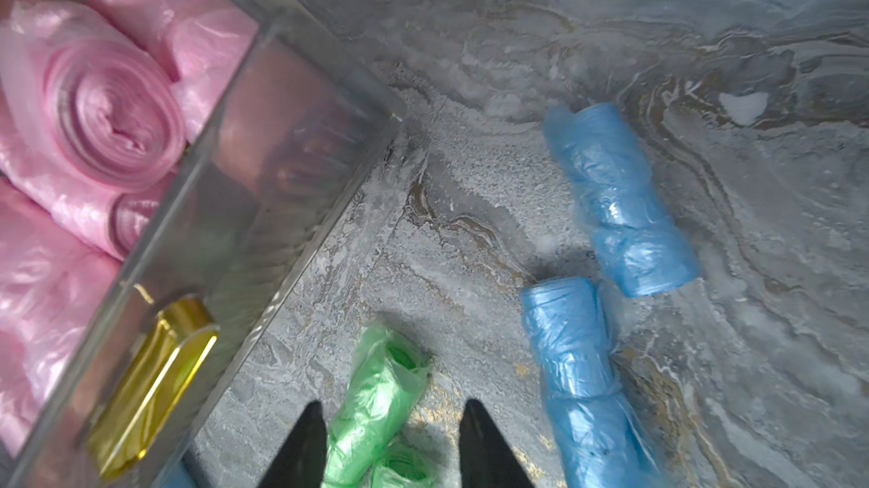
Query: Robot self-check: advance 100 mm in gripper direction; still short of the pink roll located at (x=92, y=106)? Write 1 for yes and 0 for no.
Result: 0
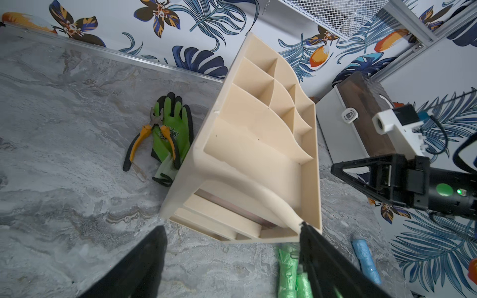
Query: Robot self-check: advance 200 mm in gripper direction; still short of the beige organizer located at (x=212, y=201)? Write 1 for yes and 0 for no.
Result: 0
